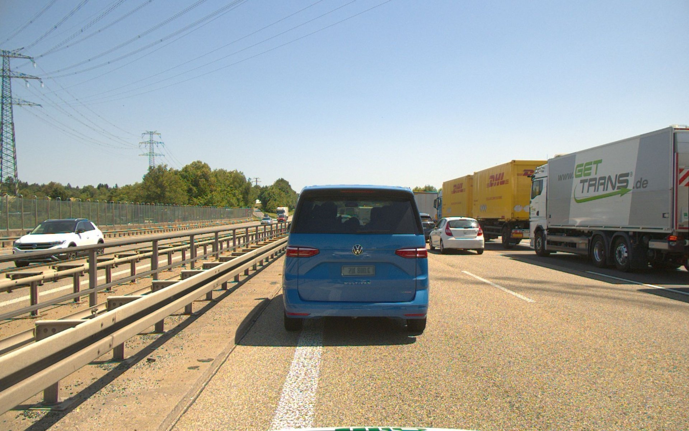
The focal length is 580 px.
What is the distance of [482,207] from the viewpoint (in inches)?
1287

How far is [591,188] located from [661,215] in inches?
162

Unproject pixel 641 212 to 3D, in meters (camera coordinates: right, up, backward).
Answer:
(7.84, 0.00, -15.60)

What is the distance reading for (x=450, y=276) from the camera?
1481 centimetres

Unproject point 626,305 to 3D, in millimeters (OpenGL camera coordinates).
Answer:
(4840, -1560, -10153)

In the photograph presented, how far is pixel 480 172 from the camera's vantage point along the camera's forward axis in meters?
33.0

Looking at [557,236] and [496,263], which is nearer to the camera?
[496,263]

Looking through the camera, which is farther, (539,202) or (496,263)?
(539,202)

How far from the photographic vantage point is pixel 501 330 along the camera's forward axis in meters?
7.80

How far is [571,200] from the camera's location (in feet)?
65.9

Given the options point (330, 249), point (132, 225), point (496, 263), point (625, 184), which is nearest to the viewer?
point (330, 249)

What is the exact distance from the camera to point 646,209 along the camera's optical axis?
50.4 feet

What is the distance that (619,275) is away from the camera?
50.6ft

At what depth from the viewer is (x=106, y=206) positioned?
59.6 meters

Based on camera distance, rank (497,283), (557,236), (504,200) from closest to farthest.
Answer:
1. (497,283)
2. (557,236)
3. (504,200)

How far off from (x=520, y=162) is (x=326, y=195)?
871 inches

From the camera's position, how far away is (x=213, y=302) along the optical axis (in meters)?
9.51

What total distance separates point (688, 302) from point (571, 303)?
216 cm

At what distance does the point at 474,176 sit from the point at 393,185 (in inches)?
1101

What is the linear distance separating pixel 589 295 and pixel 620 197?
6.51 meters

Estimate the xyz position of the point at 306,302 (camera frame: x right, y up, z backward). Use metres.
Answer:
(-0.52, -1.04, -6.98)

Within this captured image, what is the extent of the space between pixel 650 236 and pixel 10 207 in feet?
138

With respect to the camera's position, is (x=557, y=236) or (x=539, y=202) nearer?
(x=557, y=236)
